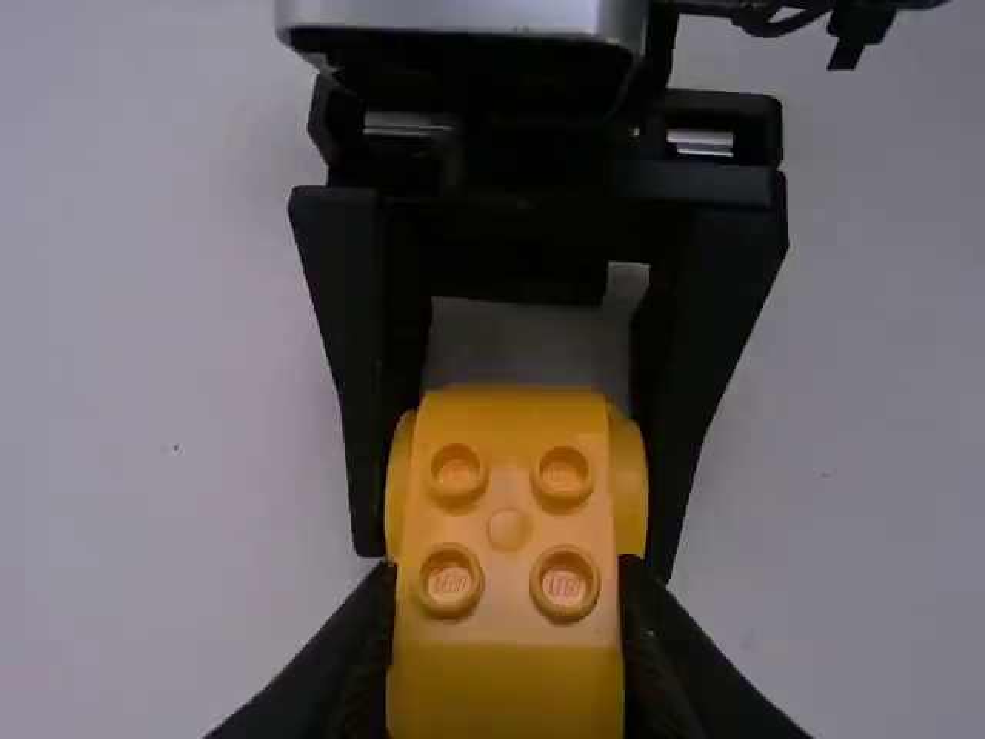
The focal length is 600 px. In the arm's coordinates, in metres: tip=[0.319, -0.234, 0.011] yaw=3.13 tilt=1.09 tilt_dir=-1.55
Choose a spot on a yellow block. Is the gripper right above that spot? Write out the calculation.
Yellow block: at (517, 485)
Going straight down, the gripper lands at: (508, 593)
Error right in the picture: about 0.002 m
Error up in the picture: about 0.013 m
Picture right, in the arm's axes = (cos(yaw), sin(yaw)) = (cos(3.13), sin(3.13)) = (-1.000, 0.012)
Picture up, in the arm's axes = (-sin(yaw), cos(yaw)) = (-0.012, -1.000)
Move = error right * picture right + error up * picture up = 0.002 * (-1.000, 0.012) + 0.013 * (-0.012, -1.000) = (-0.002, -0.013) m
New position = tip + move = (0.319, -0.234) + (-0.002, -0.013) = (0.317, -0.247) m
Distance to move = sqrt((-0.002)^2 + (-0.013)^2) = 0.013 m
Lined up (within 0.02 m)? 0.013 < 0.02, so yes
